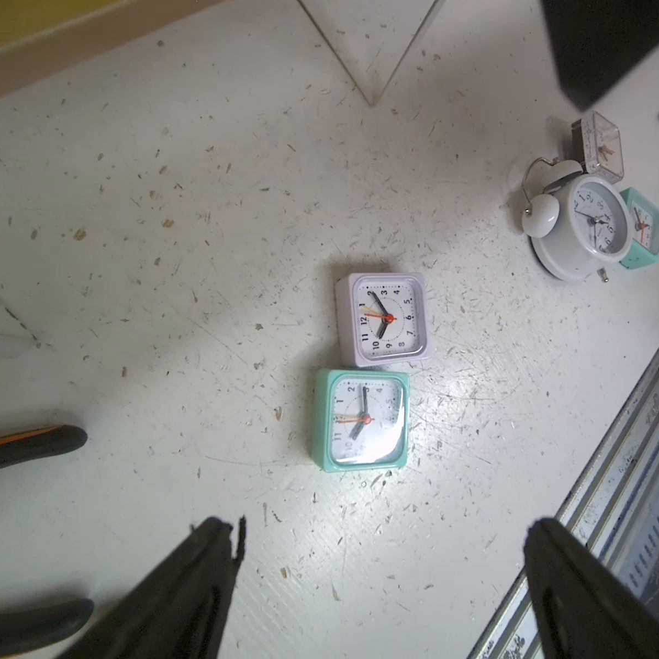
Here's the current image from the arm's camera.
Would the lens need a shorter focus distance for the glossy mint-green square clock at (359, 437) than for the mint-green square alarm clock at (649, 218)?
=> yes
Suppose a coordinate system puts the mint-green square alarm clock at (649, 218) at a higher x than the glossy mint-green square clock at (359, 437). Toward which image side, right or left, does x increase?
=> right
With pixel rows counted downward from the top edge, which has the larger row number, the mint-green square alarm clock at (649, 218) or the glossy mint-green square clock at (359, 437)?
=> the glossy mint-green square clock
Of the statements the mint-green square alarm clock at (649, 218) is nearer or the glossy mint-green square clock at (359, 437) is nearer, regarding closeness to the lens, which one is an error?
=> the mint-green square alarm clock is nearer
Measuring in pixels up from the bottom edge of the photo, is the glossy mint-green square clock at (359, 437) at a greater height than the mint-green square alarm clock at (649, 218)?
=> no
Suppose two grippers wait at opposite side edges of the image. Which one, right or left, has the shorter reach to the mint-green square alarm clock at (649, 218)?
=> right
